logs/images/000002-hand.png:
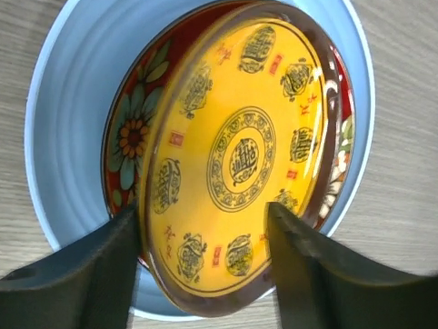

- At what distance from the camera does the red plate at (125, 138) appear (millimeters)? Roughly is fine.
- 142 mm
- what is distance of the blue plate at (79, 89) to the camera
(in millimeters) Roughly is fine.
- 150 mm
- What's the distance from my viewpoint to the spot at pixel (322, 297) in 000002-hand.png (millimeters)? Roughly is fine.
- 79 mm
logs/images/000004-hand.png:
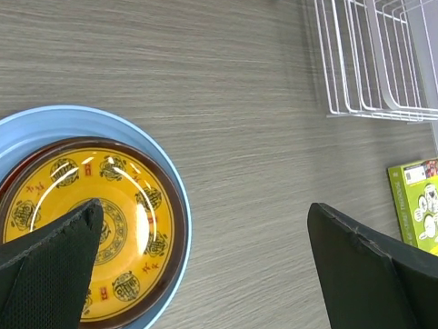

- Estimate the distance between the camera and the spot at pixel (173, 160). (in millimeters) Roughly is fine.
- 363 mm
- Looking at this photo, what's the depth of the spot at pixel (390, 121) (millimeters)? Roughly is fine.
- 624 mm
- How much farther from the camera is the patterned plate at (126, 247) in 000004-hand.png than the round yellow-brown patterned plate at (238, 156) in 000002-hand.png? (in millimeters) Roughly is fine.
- 130 mm
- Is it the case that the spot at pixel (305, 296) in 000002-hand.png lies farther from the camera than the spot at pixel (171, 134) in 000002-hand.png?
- No
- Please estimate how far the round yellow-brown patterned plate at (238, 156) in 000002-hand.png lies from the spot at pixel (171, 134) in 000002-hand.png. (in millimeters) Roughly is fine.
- 46 mm
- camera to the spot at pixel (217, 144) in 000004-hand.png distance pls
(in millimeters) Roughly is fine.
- 399 mm
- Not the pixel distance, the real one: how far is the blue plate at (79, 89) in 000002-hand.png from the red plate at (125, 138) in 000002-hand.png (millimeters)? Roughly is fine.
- 32 mm
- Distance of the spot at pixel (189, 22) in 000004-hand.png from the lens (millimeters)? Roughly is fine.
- 403 mm
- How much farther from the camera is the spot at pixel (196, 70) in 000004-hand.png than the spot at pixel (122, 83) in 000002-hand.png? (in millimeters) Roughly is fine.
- 249 mm
